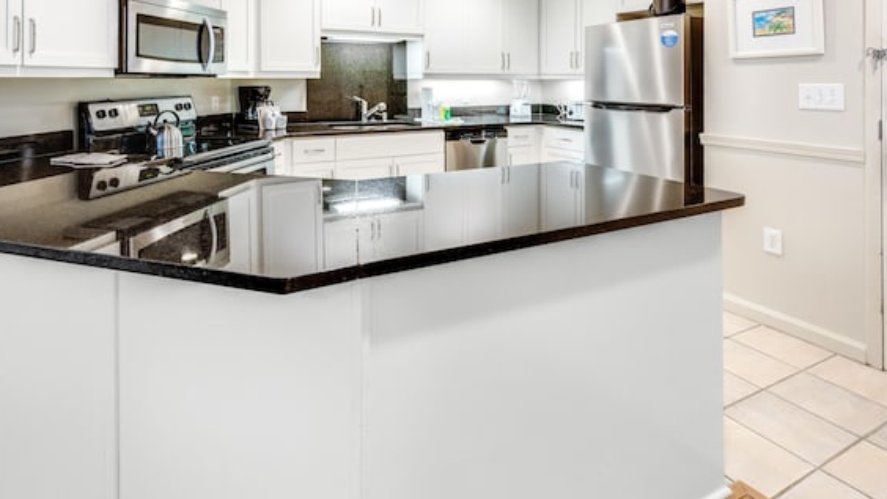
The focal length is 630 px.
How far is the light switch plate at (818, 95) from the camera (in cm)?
298.2
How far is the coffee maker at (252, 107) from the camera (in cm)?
455.5
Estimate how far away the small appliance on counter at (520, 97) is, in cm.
575.0
